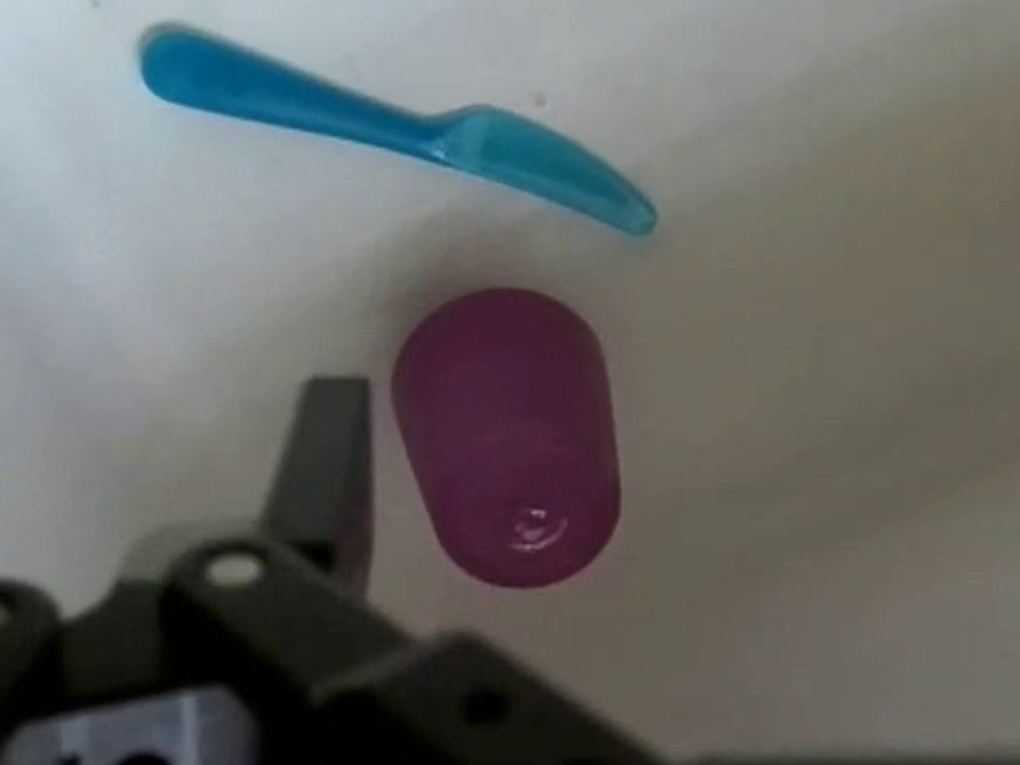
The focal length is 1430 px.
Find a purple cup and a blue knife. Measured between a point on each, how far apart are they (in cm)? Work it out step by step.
Purple cup: pixel (510, 442), depth ≈ 43.8 cm
Blue knife: pixel (391, 127), depth ≈ 46.5 cm
Gap across the image ≈ 10.6 cm
Depth gap = 46.5 - 43.8 = 2.7 cm
Distance = sqrt(gap across the image^2 + depth gap^2) = sqrt(10.6^2 + 2.7^2) = 10.9 cm
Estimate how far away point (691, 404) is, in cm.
52.5
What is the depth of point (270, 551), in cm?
11.8
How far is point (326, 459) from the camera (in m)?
0.14
